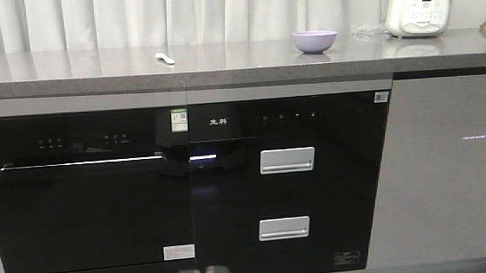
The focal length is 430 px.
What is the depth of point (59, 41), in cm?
162.4
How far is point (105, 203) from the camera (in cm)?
124.9
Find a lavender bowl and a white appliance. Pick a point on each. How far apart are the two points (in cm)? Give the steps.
Lavender bowl: at (310, 41), depth ≈ 125.4 cm
White appliance: at (410, 17), depth ≈ 149.6 cm
Offset across the image ≈ 44.0 cm
Depth offset = 149.6 − 125.4 = 24.2 cm
Straight-line distance = √(offset across the image² + depth offset²) = √(44.0² + 24.2²) = 50.2 cm
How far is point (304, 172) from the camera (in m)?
1.295
